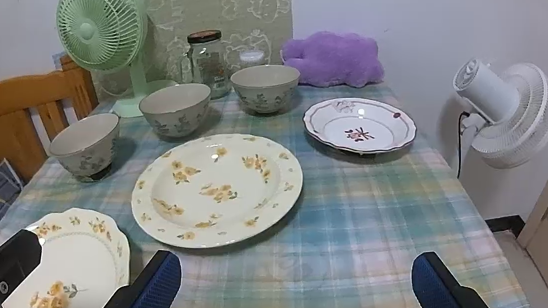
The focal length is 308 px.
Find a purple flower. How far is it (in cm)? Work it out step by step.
Pixel: (334, 59)
Opposite edges: (281, 58), (378, 59)
Size in the image = sqrt((378 - 281)^2 + (59 - 58)^2) = 97 px
True size: about 21.8 cm
Distance = focal length * true size / size in the image = 308 * 21.8 / 97 = 69.2 cm
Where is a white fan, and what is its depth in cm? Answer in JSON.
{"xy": [508, 112], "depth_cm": 59.4}
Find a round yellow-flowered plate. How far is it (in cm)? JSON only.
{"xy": [217, 189], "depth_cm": 38.2}
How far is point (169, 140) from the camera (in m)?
0.498
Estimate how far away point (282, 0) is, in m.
0.637
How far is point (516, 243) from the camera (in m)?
1.133
